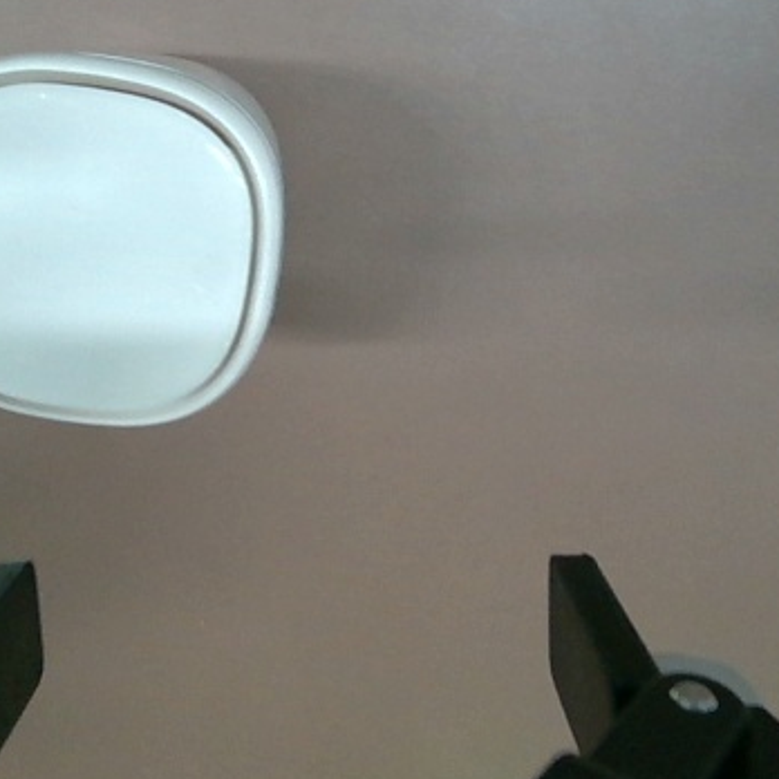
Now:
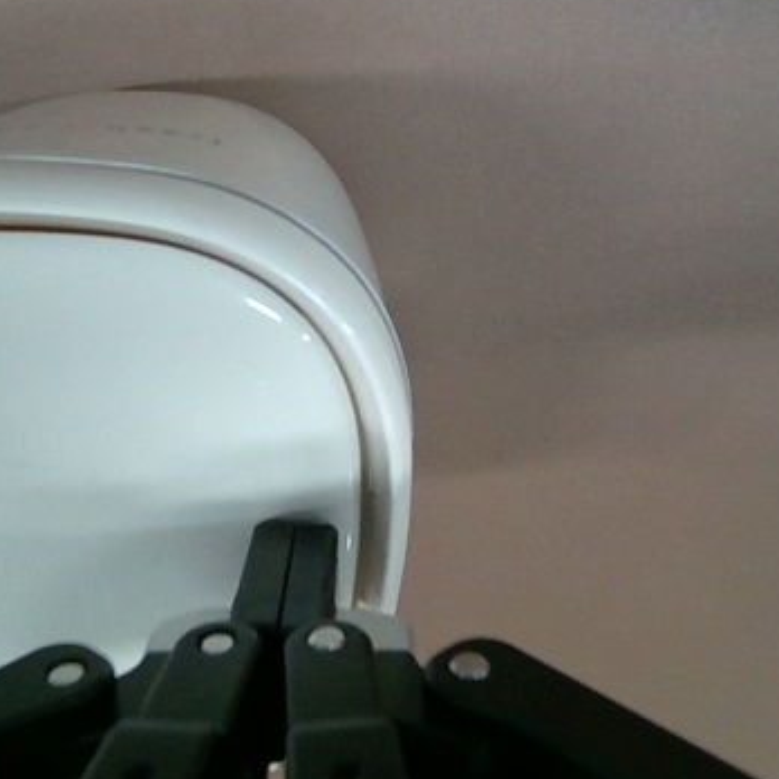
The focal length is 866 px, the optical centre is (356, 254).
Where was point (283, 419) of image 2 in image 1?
[214, 194]
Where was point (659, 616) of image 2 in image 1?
[474, 464]
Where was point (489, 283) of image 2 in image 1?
[365, 206]
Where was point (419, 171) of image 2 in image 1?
[324, 126]
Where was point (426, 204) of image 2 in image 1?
[327, 149]
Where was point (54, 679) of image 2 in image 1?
on the gripper
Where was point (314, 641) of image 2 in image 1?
on the gripper
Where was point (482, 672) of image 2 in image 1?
on the gripper
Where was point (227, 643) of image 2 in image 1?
on the gripper
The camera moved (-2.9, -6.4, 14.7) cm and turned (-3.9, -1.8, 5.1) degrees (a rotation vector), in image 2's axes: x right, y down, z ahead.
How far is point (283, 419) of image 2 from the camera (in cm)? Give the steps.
Same point in image 1: (214, 194)
Lens distortion: small
Corrected for the turn = (214, 194) rotated by (3.9, 1.8, -5.1) degrees = (234, 147)
Shift in y = 147 − 419 = -272 px
Pixels from centre = 147 − 254 = -107 px
Depth = (focal length × move down − pixels from centre × move ahead) / shift = (866 × (-6.4) − (-107) × 14.7) / (-272) = (-5542.4 − (-1572.9)) / (-272) = -3969.5 / (-272) = 14.6 cm
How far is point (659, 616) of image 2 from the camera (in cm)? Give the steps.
Same point in image 1: (474, 464)
Lens distortion: small
Corrected for the turn = (474, 464) rotated by (3.9, 1.8, -5.1) degrees = (515, 391)
Shift in y = 391 − 616 = -225 px
Pixels from centre = 391 − 254 = 137 px
Depth = (focal length × move down − pixels from centre × move ahead) / shift = (866 × (-6.4) − 137 × 14.7) / (-225) = (-5542.4 − 2013.9) / (-225) = -7556.3 / (-225) = 33.6 cm
